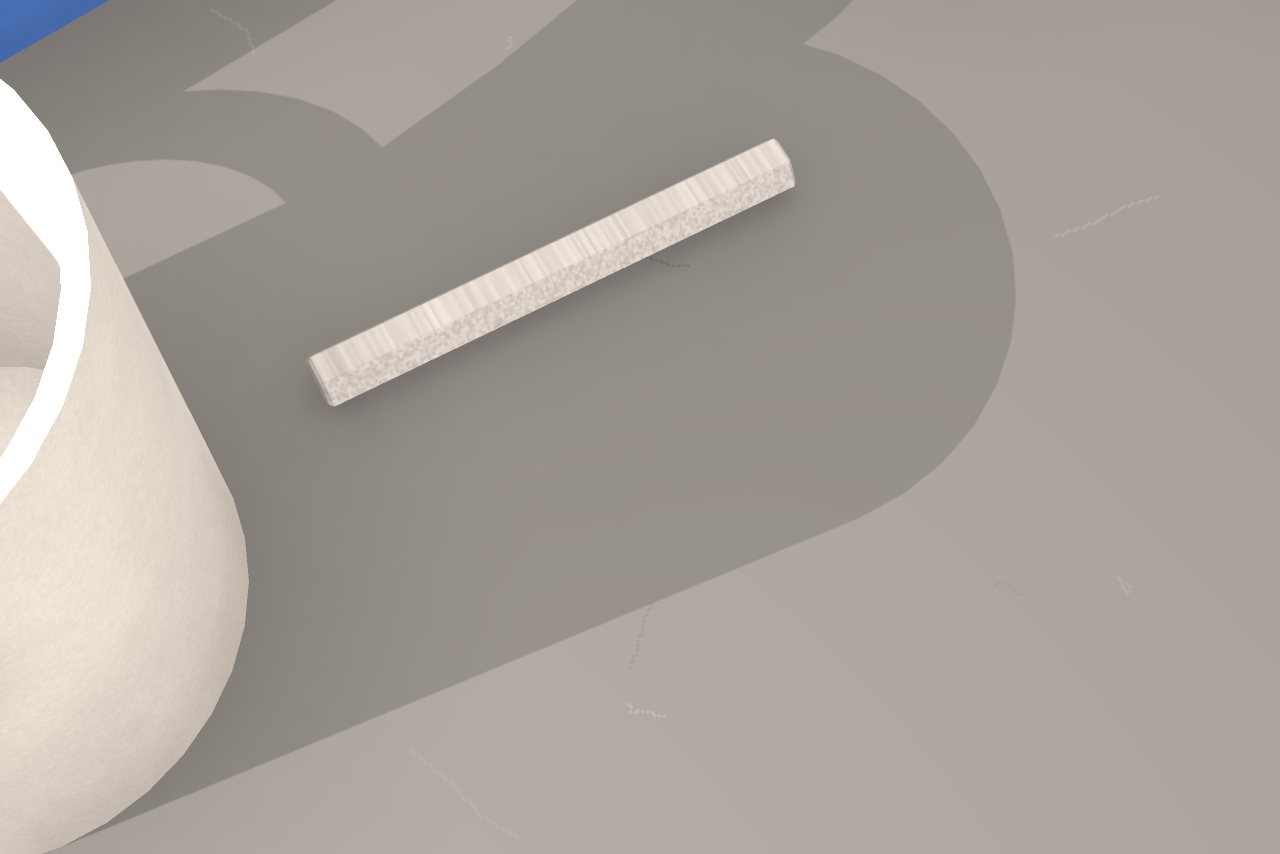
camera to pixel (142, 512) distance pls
22.2 centimetres
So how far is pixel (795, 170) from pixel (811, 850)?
10.6 centimetres
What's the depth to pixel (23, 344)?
27.9 centimetres
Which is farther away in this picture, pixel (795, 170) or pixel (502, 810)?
pixel (795, 170)
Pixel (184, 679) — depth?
25.4 centimetres
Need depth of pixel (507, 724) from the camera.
26.9 centimetres
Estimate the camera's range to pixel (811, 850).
26.2 centimetres
